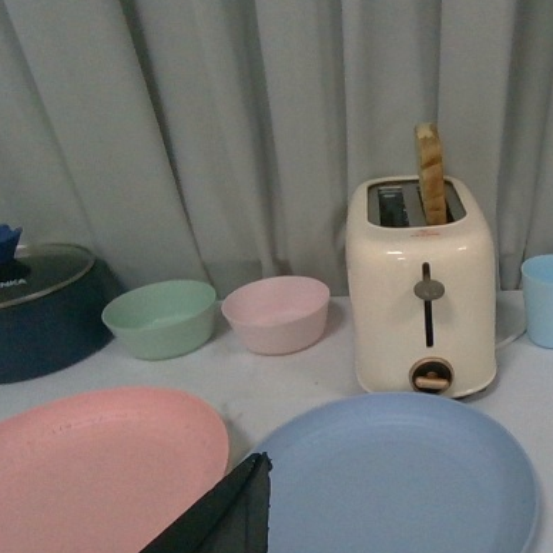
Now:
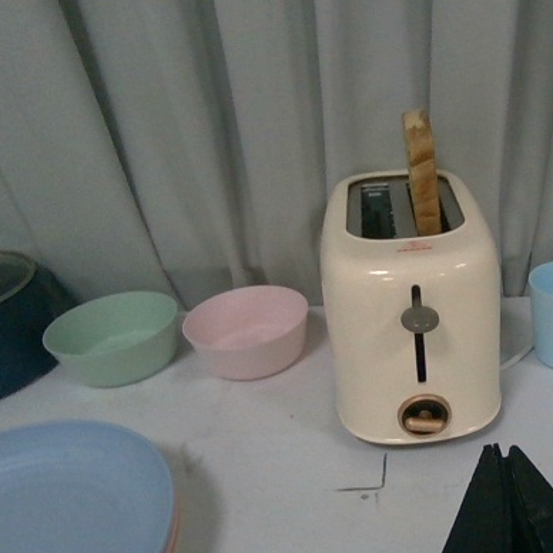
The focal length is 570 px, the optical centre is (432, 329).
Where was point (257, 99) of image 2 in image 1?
[291, 113]
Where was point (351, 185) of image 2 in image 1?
[369, 187]
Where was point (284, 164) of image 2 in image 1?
[312, 169]
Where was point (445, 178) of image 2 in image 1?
[450, 182]
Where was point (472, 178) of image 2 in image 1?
[473, 183]
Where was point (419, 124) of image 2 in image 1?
[429, 134]
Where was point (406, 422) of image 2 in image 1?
[416, 381]
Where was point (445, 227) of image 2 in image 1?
[450, 219]
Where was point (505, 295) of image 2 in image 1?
[501, 286]
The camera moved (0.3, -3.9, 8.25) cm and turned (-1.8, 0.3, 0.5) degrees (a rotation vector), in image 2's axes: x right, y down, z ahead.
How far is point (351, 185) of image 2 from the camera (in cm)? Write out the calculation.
In image 1: (369, 187)
Lens distortion: small
With the camera's turn undone = (369, 187) rotated by (1.8, -0.3, -0.5) degrees = (364, 168)
Shift in y = 168 - 185 = -17 px
Pixels from centre = 168 - 329 = -161 px
Depth = (focal length * move down - pixels from centre * move ahead) / shift = (570 * (-3.9) - (-161) * 8.25) / (-17) = (-2223 - (-1328.25)) / (-17) = -894.75 / (-17) = 52.6 cm
